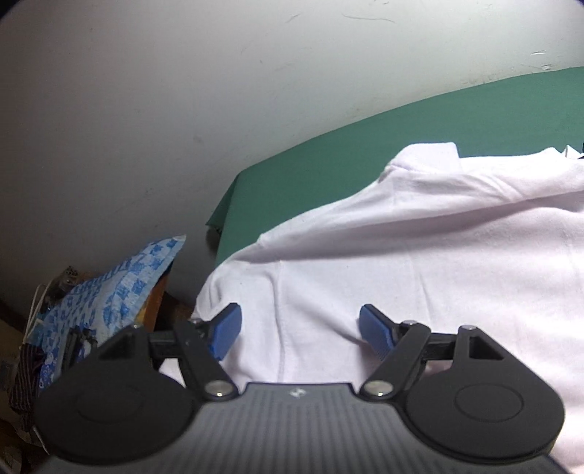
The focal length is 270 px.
The camera's distance to the white garment at x=420, y=263 comes out to 162 mm.
The depth at the blue checked cloth at x=120, y=284 is 323 mm.
In this image, the depth of the spot at pixel x=424, y=24 is roughly 236 mm.
Between the spot at pixel x=469, y=280 and the spot at pixel x=462, y=372, the greater distance from the camera belongs to the spot at pixel x=469, y=280.
The range from the camera to the spot at pixel x=410, y=349 is 82 mm.
The z-distance from the camera to the spot at pixel x=188, y=308 is 514 mm.
As for the spot at pixel x=74, y=242 and the spot at pixel x=117, y=152, the farther away is the spot at pixel x=74, y=242.
